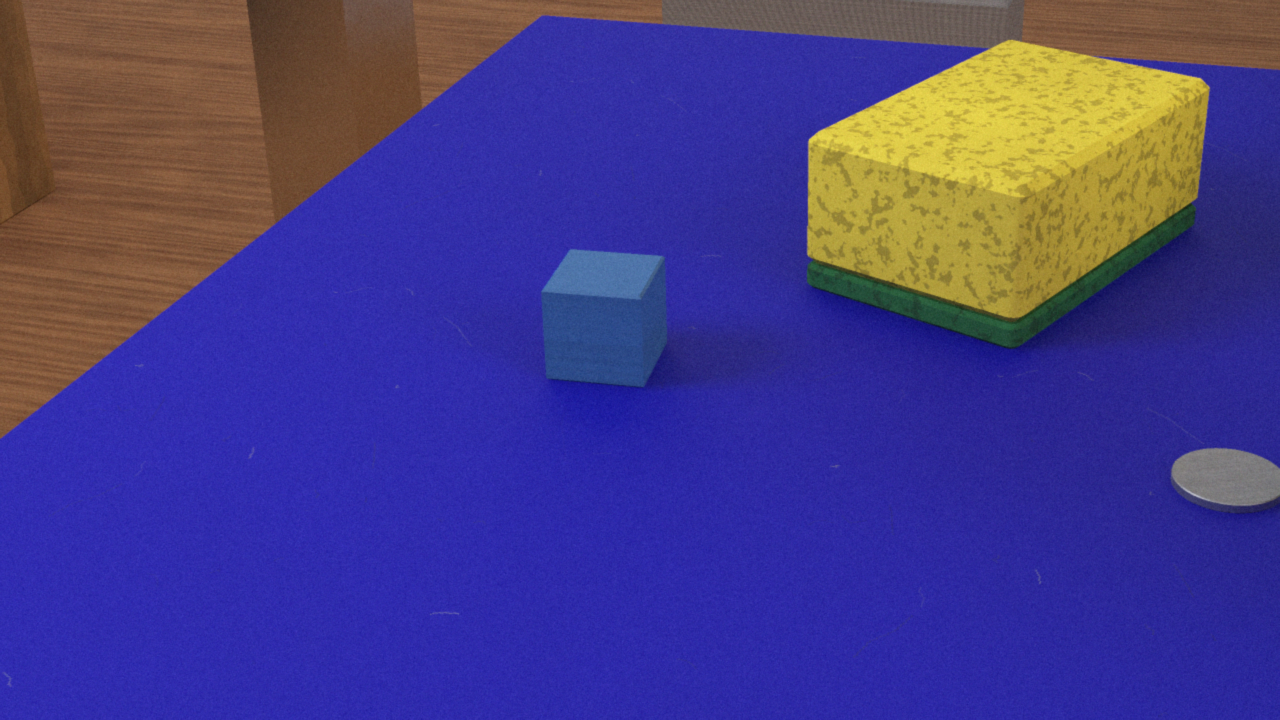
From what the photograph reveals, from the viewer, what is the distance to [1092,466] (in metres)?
0.365

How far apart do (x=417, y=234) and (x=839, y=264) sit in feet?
0.365

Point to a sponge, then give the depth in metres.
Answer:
(1004,188), 0.395 metres

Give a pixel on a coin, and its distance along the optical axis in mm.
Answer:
(1227, 480), 355 mm

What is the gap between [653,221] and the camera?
1.571ft

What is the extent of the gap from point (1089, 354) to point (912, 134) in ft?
0.206

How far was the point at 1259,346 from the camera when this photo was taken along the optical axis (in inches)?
16.05

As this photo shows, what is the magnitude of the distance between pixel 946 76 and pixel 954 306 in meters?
0.069

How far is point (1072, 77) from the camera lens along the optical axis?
1.485ft

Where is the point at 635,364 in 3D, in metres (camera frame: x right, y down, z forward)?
(-0.001, 0.001, 0.396)

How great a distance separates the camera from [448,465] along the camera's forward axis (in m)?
0.373

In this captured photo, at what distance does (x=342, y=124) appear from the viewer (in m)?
1.689

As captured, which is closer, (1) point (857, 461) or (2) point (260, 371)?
(1) point (857, 461)

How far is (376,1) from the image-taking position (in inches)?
66.63

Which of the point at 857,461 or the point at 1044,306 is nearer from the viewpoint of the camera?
the point at 857,461

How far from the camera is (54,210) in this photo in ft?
7.162

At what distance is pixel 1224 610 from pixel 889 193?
0.130 m

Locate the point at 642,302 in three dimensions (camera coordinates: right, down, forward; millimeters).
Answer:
(1, -12, 391)

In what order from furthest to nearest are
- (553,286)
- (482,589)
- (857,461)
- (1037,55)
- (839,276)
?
1. (1037,55)
2. (839,276)
3. (553,286)
4. (857,461)
5. (482,589)
